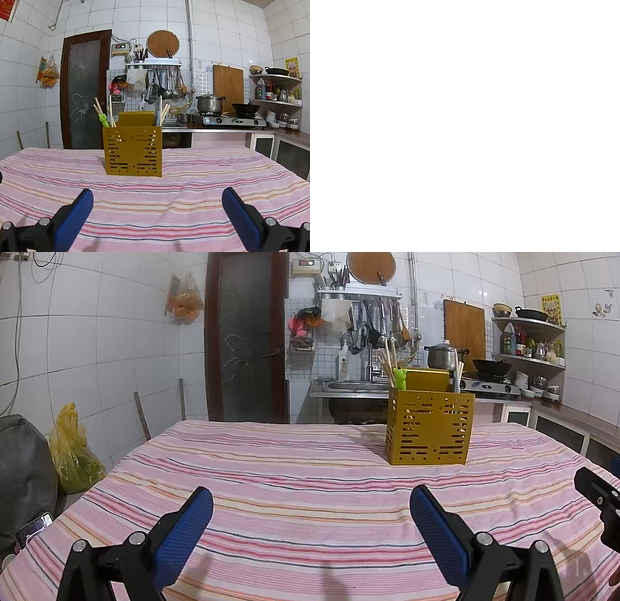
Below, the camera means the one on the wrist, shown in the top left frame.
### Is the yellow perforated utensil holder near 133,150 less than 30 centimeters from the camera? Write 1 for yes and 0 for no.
0

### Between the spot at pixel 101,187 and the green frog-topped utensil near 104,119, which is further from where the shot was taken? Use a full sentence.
Out of the green frog-topped utensil near 104,119 and the spot at pixel 101,187, the one further from the camera is the green frog-topped utensil near 104,119.

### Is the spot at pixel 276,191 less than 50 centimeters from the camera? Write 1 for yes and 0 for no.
1

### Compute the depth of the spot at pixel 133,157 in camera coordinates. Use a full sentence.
The spot at pixel 133,157 appears at a camera distance of 39.1 centimeters.

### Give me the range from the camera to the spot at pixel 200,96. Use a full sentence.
From the look of it, the spot at pixel 200,96 is 140.4 centimeters from the camera.

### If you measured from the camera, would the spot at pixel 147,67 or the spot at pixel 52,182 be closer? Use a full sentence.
Of the spot at pixel 147,67 and the spot at pixel 52,182, the lower depth value goes to the spot at pixel 52,182.

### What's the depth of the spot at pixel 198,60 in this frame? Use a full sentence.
The z-distance from the camera to the spot at pixel 198,60 is 168.6 centimeters.

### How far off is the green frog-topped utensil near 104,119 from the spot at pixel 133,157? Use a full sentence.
The actual distance between the spot at pixel 133,157 and the green frog-topped utensil near 104,119 is close to 12.2 centimeters.

